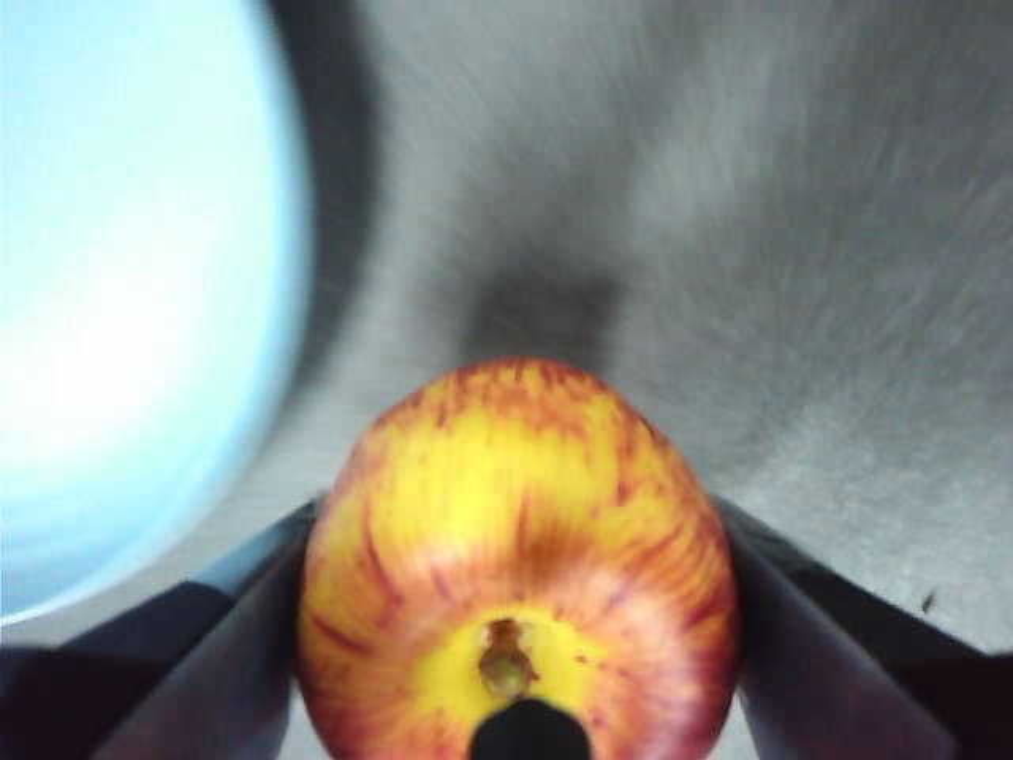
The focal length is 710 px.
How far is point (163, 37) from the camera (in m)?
0.14
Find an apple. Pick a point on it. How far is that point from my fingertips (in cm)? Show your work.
Where the fingertips would meet: pixel (518, 515), depth ≈ 13.4 cm
Apple: pixel (518, 545), depth ≈ 8.5 cm
Ahead = object depth - fingertip depth = 8.5 - 13.4 = -4.9 cm
Right of the fingertips ≈ 0.0 cm
Down from the fingertips ≈ -0.6 cm
Total distance = sqrt(ahead^2 + right^2 + down^2) = sqrt((-4.9)^2 + 0.0^2 + (-0.6)^2) = 4.9 cm
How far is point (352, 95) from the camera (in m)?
0.15
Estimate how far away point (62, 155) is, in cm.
15.3
